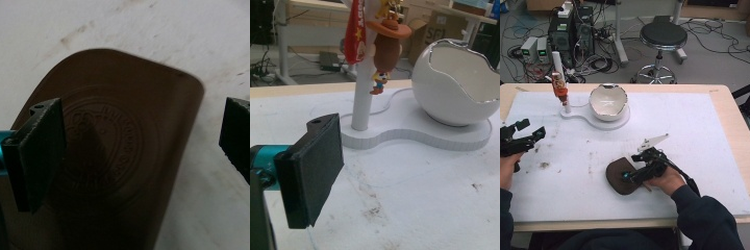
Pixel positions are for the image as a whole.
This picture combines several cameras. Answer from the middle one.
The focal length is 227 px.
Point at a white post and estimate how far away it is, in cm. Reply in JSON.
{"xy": [360, 98], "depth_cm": 25.4}
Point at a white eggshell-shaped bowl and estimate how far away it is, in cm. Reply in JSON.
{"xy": [459, 87], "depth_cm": 27.4}
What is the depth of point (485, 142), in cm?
33.1
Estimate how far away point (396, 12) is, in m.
0.20
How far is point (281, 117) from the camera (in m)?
0.28
